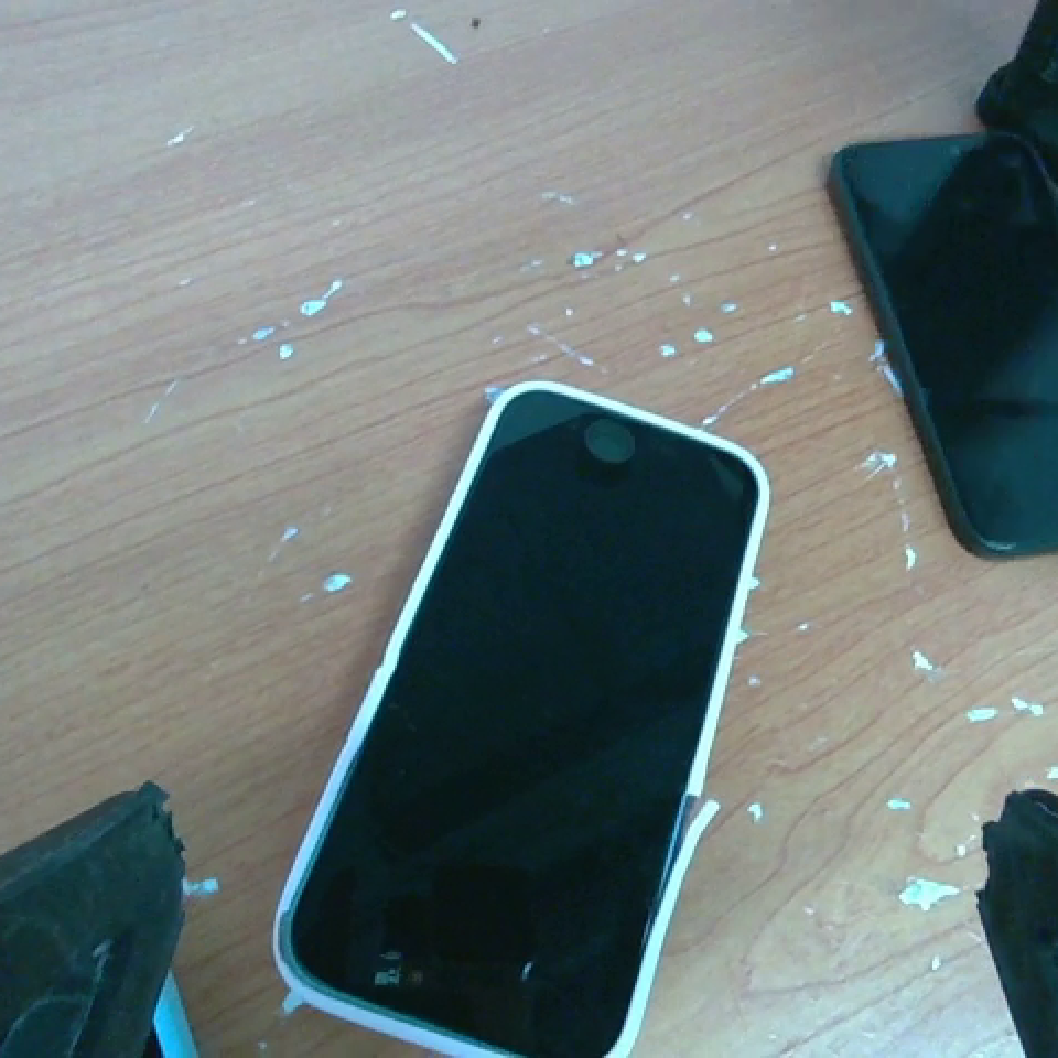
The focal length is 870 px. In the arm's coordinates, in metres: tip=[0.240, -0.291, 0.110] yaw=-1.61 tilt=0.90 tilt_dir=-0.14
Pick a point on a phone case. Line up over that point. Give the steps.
Phone case: pixel (307, 992)
Where the gripper would land: (527, 899)
Gap right in the picture ≈ -0.042 m
Gap up in the picture ≈ -0.018 m
Picture right, in the arm's axes = (cos(yaw), sin(yaw)) = (cos(-1.61), sin(-1.61)) = (-0.039, -0.999)
Picture up, in the arm's axes = (-sin(yaw), cos(yaw)) = (0.999, -0.039)
Move = gap right × picture right + gap up × picture up = -0.042 × (-0.039, -0.999) + (-0.018) × (0.999, -0.039) = (-0.016, 0.043) m
Goal = tip + move = (0.240, -0.291) + (-0.016, 0.043) = (0.224, -0.248) m
Length of the move = √((-0.016)² + 0.043²) = 0.046 m
Lined up before the move (within 0.02 m)? 0.046 ≥ 0.02, so no
